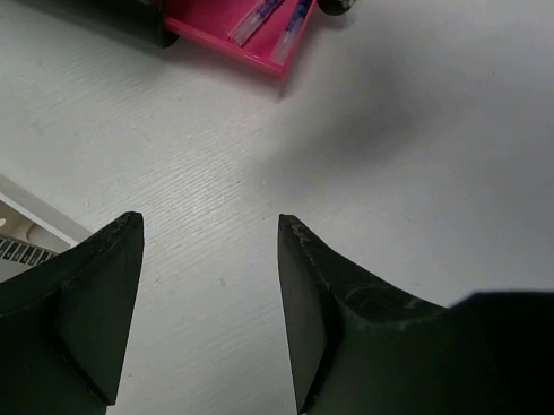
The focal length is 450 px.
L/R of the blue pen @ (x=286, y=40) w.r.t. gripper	right
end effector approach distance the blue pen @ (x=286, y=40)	23.0 cm
